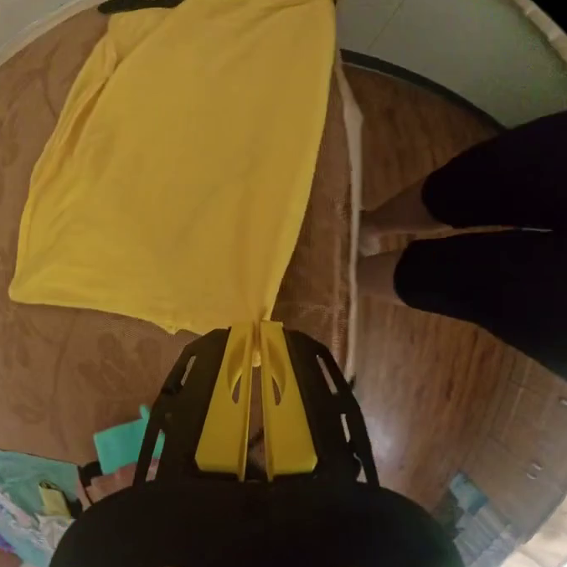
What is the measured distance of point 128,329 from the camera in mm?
253

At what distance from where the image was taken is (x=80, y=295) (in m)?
0.235

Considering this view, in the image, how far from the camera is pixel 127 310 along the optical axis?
249mm

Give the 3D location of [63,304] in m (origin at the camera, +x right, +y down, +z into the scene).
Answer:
(-0.293, 0.014, 0.229)

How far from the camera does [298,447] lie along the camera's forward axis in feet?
0.201

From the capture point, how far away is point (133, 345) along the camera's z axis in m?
0.252

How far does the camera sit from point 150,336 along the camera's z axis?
0.259m

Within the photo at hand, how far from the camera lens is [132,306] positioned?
9.81 inches

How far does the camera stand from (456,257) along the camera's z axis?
0.341m

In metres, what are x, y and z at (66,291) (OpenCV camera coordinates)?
(-0.282, -0.004, 0.228)

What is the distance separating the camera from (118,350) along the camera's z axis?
247 millimetres
